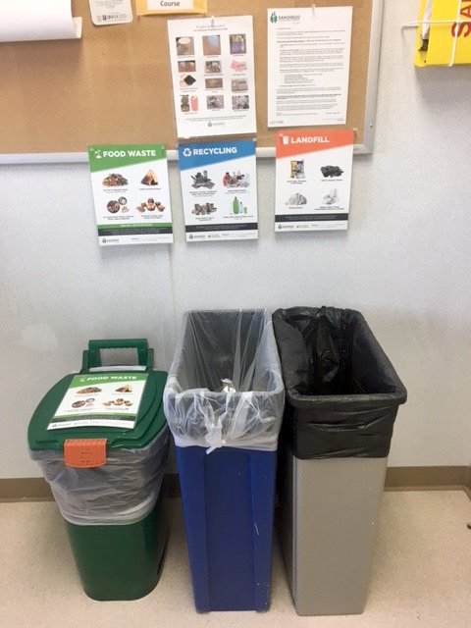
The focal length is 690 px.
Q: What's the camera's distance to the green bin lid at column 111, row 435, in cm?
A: I'd say 170.3 centimeters.
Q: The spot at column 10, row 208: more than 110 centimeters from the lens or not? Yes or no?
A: yes
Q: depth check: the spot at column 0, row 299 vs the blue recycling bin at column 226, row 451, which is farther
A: The spot at column 0, row 299 is further away.
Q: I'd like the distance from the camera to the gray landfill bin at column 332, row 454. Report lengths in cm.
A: Approximately 163.9 centimeters.
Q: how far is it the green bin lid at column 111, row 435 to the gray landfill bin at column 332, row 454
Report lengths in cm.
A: Around 54.5 centimeters, point to point.
